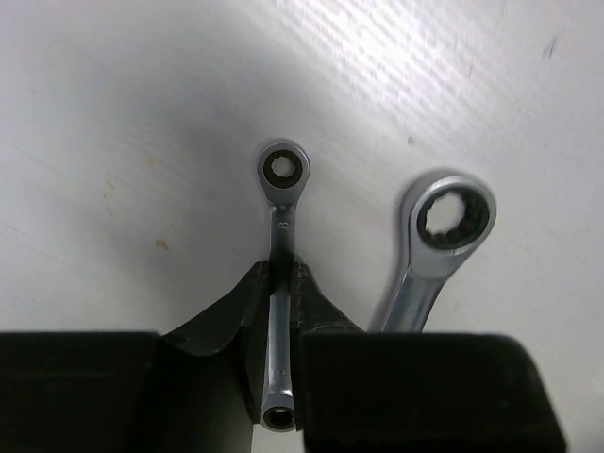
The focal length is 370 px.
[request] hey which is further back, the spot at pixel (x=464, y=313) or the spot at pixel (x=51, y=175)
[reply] the spot at pixel (x=464, y=313)
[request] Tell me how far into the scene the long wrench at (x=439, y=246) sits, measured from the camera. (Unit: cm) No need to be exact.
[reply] 14 centimeters
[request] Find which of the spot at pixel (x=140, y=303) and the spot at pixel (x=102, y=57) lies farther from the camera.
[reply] the spot at pixel (x=140, y=303)
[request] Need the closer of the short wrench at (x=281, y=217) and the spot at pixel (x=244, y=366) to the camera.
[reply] the spot at pixel (x=244, y=366)
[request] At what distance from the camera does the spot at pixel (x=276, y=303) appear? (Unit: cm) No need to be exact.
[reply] 15 centimeters
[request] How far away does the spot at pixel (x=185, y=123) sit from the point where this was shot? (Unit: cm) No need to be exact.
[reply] 13 centimeters
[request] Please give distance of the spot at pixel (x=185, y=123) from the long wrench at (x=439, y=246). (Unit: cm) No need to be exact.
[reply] 10 centimeters
